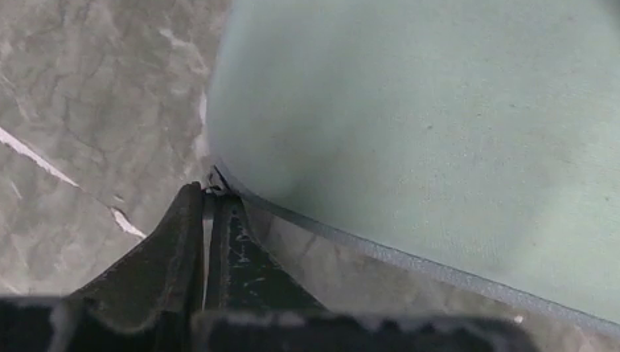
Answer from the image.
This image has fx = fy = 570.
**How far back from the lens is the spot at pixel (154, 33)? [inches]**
about 6.6 inches

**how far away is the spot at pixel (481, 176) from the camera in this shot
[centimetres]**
about 11.6 centimetres

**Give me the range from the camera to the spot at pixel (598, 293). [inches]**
about 4.7 inches

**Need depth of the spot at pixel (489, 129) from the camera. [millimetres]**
about 115 millimetres

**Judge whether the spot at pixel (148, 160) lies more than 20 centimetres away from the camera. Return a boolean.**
false

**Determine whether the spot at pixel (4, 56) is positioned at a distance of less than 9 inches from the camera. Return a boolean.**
true

